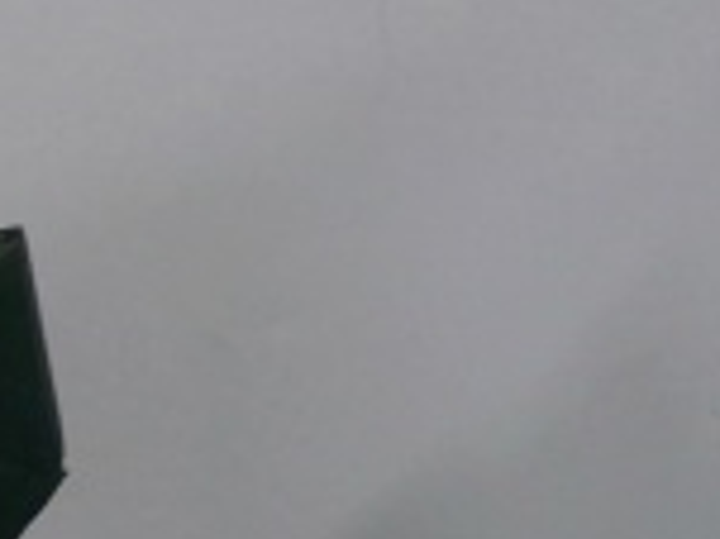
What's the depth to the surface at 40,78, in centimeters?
20.1cm

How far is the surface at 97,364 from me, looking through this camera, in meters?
0.167m

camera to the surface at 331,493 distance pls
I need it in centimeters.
15.6cm

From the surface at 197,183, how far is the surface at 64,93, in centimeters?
3.3cm

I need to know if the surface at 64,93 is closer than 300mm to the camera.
yes

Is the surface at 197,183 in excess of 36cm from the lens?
no

